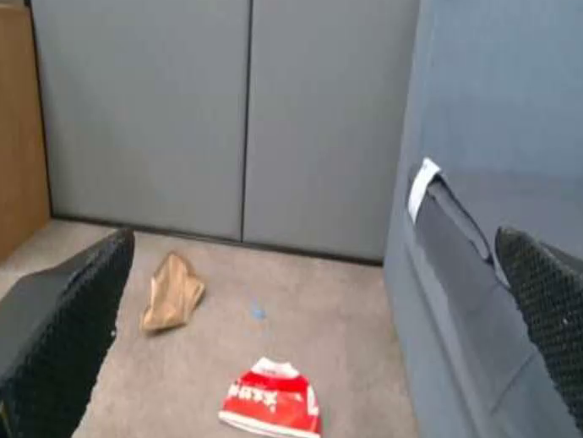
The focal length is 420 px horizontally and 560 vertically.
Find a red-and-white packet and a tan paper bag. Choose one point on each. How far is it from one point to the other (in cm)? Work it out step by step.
Red-and-white packet: pixel (271, 399), depth ≈ 71.6 cm
Tan paper bag: pixel (172, 292), depth ≈ 94.1 cm
Gap in the image plane ≈ 25.4 cm
Depth gap = 94.1 − 71.6 = 22.5 cm
Total distance = √(gap in the image plane² + depth gap²) = √(25.4² + 22.5²) = 33.9 cm
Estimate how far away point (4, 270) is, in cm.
100.8
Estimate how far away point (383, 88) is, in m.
1.089
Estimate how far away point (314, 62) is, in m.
1.083
